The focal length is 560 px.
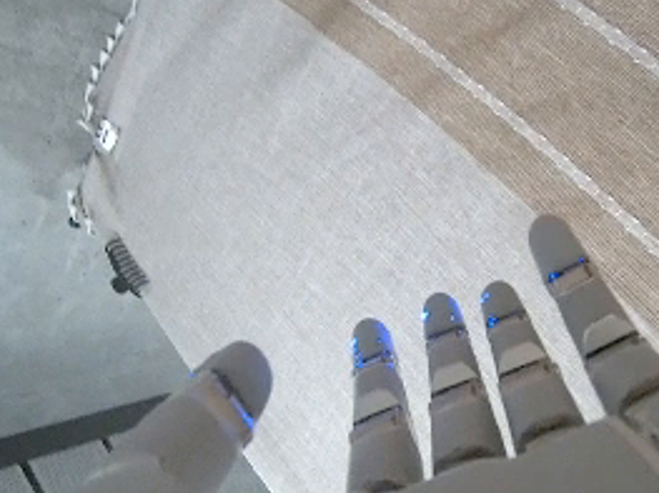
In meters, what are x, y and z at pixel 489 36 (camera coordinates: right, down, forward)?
(0.168, -0.196, 0.585)

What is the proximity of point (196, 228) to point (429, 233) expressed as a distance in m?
0.425

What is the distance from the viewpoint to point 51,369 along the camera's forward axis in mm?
1438

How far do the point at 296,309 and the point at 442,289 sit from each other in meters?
0.233

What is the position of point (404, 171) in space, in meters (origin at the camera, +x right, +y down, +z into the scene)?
(0.091, -0.077, 0.658)

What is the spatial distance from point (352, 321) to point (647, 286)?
360 millimetres

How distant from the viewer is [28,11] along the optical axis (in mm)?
945

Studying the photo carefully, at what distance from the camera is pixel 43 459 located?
1.503m

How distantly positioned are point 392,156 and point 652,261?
31.2 centimetres

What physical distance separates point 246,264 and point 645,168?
551 millimetres

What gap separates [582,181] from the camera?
1.695 ft

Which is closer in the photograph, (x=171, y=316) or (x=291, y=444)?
(x=291, y=444)

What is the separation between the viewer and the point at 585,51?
517mm

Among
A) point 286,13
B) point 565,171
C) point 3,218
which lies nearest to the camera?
point 565,171

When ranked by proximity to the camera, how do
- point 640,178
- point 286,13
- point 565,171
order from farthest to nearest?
point 286,13
point 565,171
point 640,178

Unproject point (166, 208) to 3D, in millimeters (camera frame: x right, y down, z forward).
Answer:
(-248, -48, 973)

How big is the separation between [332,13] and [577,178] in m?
0.367

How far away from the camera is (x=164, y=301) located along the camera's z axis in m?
0.988

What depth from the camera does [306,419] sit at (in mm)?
770

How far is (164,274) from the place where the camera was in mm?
985

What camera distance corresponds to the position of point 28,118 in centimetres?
104.3

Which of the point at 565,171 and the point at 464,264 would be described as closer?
the point at 565,171

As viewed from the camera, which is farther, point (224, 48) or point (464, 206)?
point (224, 48)
